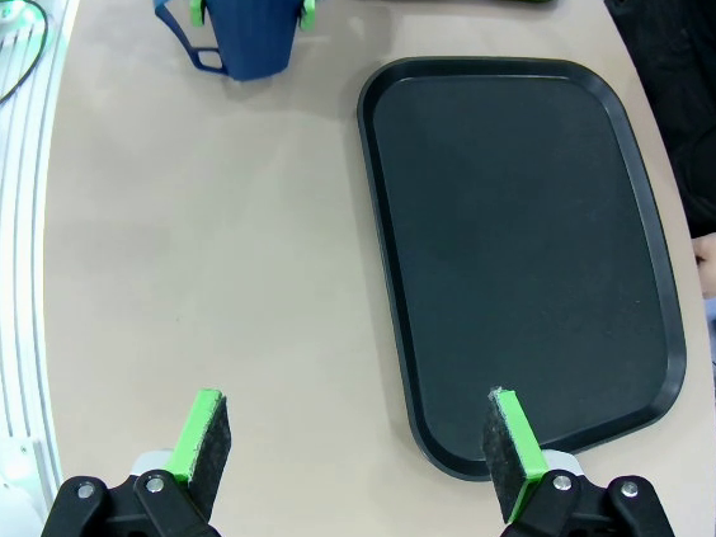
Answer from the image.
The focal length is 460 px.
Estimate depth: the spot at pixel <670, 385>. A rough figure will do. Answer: Its depth is about 13in.
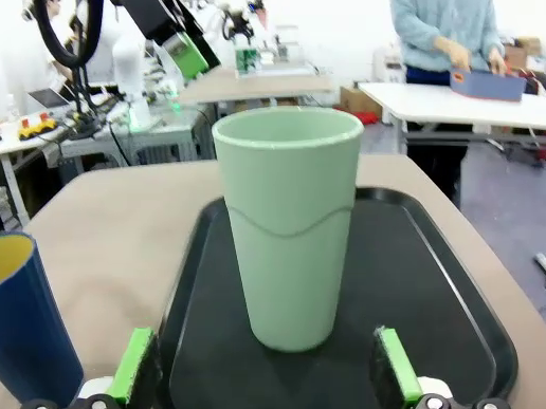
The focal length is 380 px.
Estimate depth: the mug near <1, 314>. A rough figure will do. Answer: Its depth is about 7in.
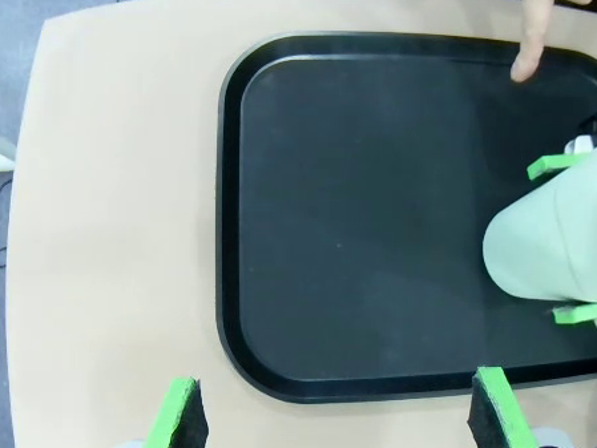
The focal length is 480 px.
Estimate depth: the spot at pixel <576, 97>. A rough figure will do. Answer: Its depth is about 14in.
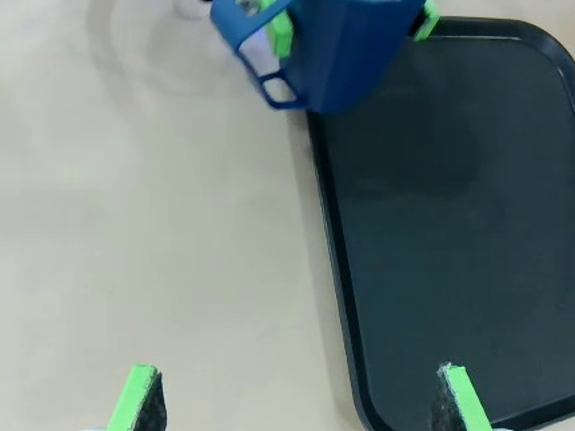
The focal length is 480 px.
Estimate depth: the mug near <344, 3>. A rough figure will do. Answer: Its depth is about 7in.
